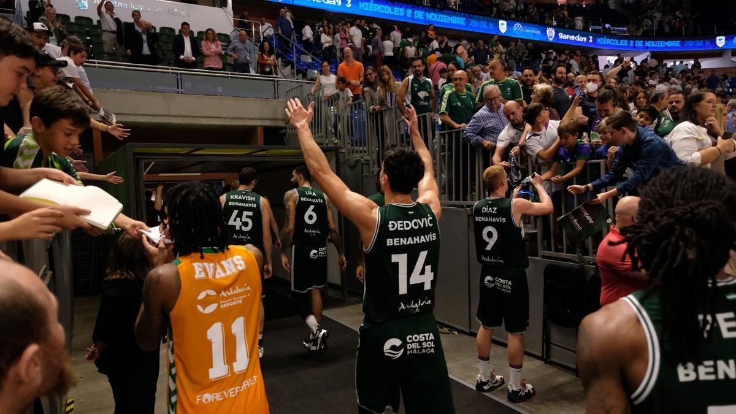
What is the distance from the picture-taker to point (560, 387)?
4469 mm

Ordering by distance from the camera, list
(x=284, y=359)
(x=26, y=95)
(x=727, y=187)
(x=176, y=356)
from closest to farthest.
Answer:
(x=727, y=187) < (x=176, y=356) < (x=26, y=95) < (x=284, y=359)

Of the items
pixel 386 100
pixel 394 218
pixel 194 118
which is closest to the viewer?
pixel 394 218

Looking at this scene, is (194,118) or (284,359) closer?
(284,359)

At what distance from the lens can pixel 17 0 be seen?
9.19 metres

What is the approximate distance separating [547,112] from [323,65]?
6.23 m

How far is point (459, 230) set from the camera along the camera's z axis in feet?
20.0

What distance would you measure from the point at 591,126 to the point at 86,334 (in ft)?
24.2

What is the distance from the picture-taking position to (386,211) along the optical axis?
8.96 feet

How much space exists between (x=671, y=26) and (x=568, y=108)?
1204 inches

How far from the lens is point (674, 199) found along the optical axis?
1354mm

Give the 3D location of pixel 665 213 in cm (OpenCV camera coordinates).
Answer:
(86, 2, 134)

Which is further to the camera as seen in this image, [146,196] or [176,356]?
[146,196]

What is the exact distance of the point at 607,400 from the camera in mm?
1266

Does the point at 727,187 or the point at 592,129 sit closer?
the point at 727,187

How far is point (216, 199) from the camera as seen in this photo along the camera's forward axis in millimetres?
2375

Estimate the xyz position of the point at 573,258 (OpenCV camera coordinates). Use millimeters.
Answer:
(2127, 533, 4789)

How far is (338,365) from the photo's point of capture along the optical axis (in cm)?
520

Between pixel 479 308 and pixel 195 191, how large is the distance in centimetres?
322

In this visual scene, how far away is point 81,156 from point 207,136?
2.97 meters

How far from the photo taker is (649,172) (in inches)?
155

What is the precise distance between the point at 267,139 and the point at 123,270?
999 centimetres

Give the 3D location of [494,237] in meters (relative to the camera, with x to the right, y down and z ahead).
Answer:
(1.21, 0.29, 4.46)
